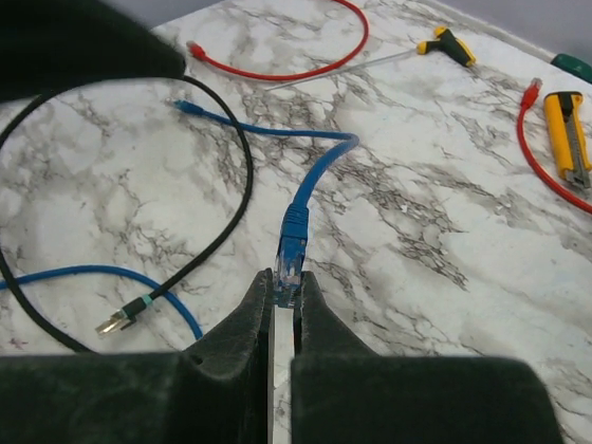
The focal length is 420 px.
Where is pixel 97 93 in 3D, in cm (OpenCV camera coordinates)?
(-24.1, -15.6, 51.0)

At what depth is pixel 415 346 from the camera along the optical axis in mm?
300

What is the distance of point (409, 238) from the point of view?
1.171ft

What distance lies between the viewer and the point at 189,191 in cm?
40.4

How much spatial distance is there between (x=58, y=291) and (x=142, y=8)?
45.8 centimetres

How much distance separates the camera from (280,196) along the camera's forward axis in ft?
1.292

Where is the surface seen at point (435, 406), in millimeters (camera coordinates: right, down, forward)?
(10, 14, 30)

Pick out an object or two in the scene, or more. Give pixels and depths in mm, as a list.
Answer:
- plug (291,255): 136 mm
- marble table (442,246): 350 mm

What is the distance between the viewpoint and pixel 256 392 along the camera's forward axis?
0.083m

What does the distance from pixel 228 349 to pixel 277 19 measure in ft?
1.982

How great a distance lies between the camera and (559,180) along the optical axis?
0.387m

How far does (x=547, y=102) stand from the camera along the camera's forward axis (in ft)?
1.444

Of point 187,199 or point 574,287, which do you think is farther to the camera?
point 187,199

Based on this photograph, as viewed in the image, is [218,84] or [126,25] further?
[218,84]

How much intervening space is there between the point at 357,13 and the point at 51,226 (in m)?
0.487

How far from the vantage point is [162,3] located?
24.66 inches

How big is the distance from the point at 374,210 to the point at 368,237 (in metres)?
0.030

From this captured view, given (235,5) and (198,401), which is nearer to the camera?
(198,401)
